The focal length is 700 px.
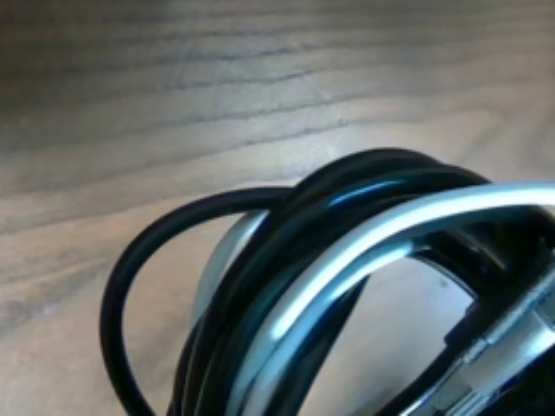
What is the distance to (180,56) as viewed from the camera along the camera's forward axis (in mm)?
137

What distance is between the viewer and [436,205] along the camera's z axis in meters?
0.10

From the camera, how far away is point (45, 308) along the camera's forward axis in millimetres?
145

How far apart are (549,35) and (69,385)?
0.23 metres

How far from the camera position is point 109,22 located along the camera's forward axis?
0.12m

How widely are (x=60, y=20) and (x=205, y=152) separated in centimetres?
5.4

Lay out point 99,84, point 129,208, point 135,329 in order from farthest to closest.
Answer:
point 135,329 → point 129,208 → point 99,84

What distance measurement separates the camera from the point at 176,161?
0.15 m

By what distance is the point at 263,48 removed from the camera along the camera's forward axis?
0.15 meters

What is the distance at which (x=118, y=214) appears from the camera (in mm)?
147

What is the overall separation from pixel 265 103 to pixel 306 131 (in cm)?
2.3

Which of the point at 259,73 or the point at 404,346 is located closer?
the point at 259,73

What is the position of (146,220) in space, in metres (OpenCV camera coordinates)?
(-0.030, 0.003, 0.155)

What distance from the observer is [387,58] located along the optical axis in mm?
198

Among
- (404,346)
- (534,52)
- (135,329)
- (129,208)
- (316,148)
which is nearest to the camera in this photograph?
(129,208)

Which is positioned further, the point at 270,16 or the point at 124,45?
the point at 270,16

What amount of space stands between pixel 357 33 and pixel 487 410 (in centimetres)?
10.4

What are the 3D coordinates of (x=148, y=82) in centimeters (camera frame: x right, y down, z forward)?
(-2.5, -2.4, 13.4)

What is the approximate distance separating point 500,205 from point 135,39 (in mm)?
69

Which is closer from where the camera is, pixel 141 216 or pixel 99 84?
pixel 99 84

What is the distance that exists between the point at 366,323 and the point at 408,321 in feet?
0.17

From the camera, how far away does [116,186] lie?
14.2cm

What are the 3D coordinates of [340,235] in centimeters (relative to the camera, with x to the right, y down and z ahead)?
(0.9, 0.4, 10.0)
